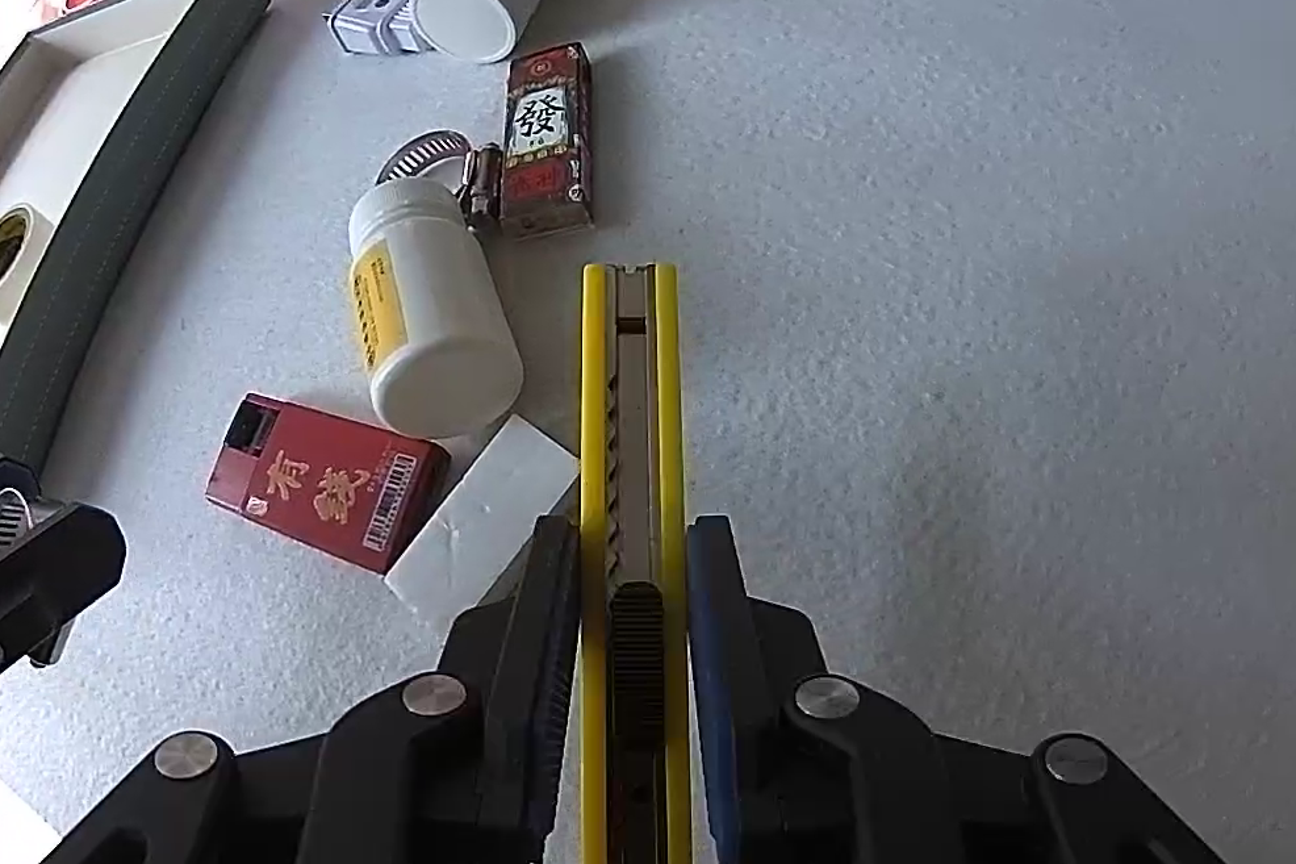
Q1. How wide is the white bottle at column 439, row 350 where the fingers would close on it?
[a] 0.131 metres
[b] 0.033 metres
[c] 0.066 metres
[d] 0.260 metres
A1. b

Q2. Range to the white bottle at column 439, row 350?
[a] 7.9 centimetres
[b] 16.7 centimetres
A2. b

